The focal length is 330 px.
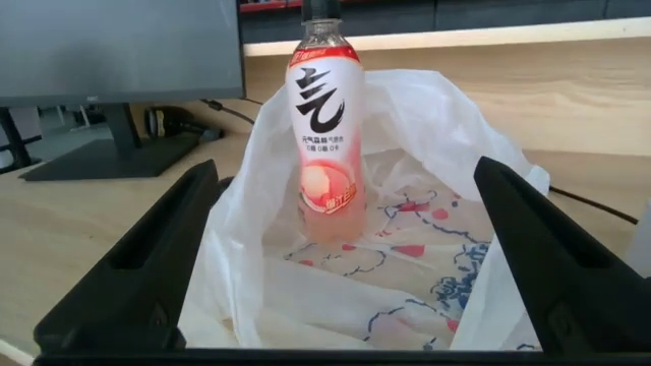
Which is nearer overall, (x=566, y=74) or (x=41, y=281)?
(x=41, y=281)

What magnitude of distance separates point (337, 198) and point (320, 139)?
56 millimetres

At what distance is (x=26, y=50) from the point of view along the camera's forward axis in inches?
22.07

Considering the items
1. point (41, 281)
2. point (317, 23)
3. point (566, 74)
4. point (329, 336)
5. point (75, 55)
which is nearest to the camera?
point (329, 336)

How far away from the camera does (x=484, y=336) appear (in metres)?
0.186

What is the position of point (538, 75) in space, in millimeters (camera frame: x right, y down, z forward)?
(309, -156, 484)

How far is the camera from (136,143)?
62.4 centimetres

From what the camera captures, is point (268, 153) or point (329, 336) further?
point (268, 153)

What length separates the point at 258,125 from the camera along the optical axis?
0.330 metres

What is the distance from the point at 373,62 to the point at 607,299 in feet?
1.719

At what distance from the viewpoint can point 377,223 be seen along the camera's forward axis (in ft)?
1.174

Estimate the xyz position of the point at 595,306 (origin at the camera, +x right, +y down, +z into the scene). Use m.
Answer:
(0.053, 0.024, 0.066)

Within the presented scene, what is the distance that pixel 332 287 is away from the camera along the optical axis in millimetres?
269

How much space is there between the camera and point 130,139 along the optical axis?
0.615 m

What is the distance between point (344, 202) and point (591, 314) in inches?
9.62

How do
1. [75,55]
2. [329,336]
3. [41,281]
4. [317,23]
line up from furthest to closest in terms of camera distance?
[75,55] > [41,281] > [317,23] > [329,336]

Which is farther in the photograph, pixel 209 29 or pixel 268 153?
pixel 209 29

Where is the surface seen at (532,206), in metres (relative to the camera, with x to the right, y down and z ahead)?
(0.058, 0.006, 0.093)

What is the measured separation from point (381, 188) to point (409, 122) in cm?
8.7

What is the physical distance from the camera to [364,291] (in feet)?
0.868

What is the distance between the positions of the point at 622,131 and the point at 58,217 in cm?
77.5

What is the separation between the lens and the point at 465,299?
0.250 metres

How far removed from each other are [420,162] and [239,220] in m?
0.219
